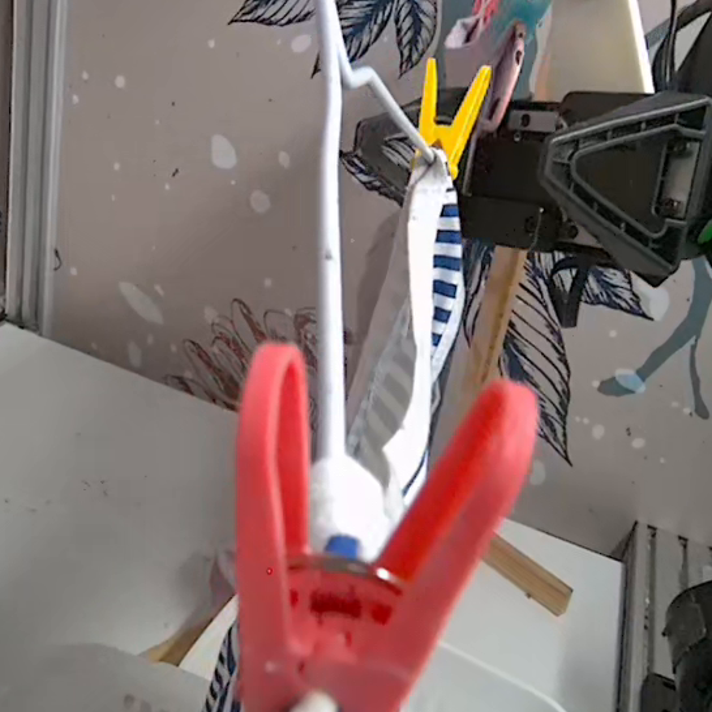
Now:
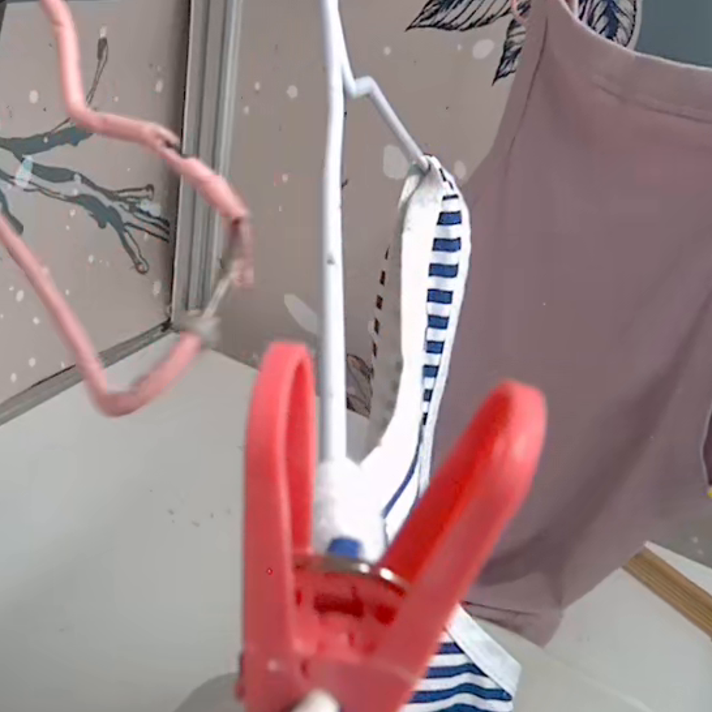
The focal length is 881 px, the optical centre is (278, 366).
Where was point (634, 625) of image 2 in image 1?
hidden
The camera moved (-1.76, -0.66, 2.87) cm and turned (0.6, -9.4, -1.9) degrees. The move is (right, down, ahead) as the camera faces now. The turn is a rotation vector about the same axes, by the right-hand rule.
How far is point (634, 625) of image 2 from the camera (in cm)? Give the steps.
Same point in image 1: hidden, so can't triangulate
Estimated depth: about 70.4 cm
